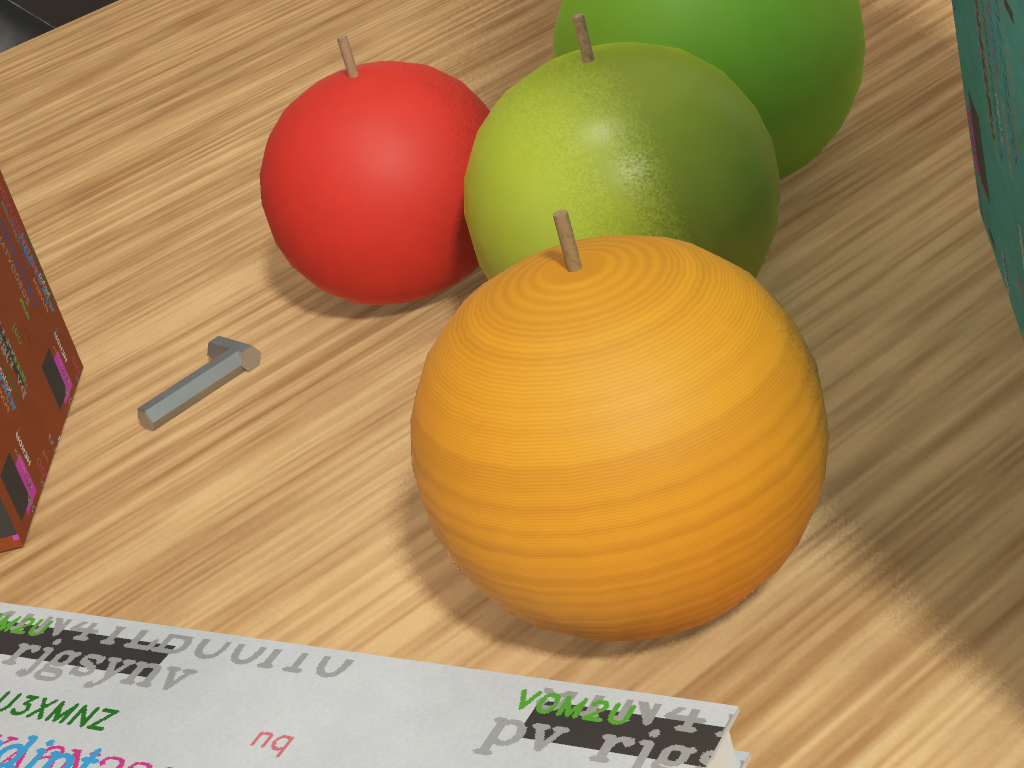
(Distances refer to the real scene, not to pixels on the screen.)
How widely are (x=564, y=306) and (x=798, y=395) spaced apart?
1.59 inches

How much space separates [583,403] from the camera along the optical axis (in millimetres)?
276

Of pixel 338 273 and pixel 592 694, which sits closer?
pixel 592 694

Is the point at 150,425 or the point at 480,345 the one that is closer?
the point at 480,345

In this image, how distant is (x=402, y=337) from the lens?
438 millimetres

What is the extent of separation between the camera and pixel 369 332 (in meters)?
0.45

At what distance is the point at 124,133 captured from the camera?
2.062 ft

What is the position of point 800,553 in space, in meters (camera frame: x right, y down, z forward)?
(0.052, 0.030, 0.323)

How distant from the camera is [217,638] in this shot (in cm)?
32.7

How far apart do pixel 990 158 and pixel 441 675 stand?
158mm

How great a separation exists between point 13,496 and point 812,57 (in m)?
0.21

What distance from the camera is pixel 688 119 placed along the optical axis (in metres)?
0.37

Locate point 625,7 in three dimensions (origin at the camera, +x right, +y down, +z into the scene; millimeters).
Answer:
(27, -88, 422)

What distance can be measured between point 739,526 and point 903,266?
143 millimetres

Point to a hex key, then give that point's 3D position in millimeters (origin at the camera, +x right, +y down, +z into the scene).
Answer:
[200, 381], at (-75, -1, 434)

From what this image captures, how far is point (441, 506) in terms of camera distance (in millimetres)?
293

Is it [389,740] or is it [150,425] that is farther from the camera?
[150,425]

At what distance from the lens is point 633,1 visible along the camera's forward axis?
1.380 ft
